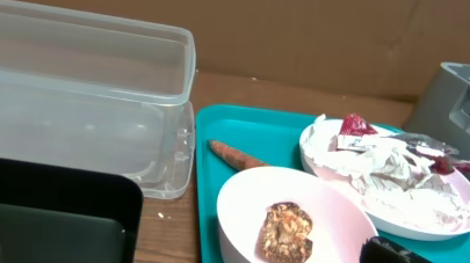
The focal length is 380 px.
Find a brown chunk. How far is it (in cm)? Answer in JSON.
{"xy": [286, 245], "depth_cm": 28.9}
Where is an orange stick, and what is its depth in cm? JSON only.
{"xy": [223, 150], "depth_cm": 40.2}
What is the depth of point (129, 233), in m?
0.302
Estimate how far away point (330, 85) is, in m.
0.628
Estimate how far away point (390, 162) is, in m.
0.366
